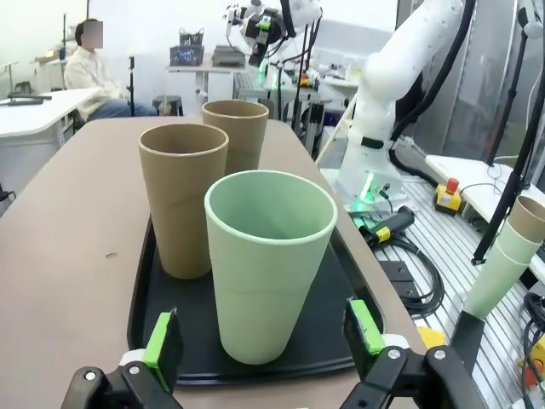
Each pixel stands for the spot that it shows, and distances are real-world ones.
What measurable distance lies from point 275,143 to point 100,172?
0.409 metres

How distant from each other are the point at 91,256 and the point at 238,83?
2.104 metres

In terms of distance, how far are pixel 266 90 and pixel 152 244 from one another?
74.38 inches

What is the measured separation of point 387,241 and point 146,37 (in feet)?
10.298

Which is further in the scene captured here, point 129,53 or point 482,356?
point 129,53

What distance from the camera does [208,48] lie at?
2.852 m

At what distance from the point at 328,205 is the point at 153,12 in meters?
3.332

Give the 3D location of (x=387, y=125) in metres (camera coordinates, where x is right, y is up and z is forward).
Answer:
(0.306, 0.215, 0.733)

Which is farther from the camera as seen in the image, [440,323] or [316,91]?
[316,91]

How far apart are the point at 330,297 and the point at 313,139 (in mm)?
2035

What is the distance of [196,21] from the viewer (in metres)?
2.689

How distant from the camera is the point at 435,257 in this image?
0.653 meters

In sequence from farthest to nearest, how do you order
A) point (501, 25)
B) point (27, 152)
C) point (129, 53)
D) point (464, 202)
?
1. point (129, 53)
2. point (501, 25)
3. point (27, 152)
4. point (464, 202)

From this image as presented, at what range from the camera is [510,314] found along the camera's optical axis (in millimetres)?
500

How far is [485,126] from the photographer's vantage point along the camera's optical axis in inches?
96.88

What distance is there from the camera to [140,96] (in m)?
2.989

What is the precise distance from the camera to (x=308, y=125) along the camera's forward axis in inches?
87.07

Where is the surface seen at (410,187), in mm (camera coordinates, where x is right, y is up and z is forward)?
(473, 71, 946)

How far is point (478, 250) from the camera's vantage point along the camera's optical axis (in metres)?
0.525

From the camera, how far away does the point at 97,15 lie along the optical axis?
8.123ft

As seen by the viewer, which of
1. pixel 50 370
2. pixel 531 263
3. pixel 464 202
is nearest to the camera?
pixel 50 370

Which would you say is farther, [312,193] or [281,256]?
[312,193]

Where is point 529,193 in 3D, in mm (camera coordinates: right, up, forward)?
(1030, 62, 903)
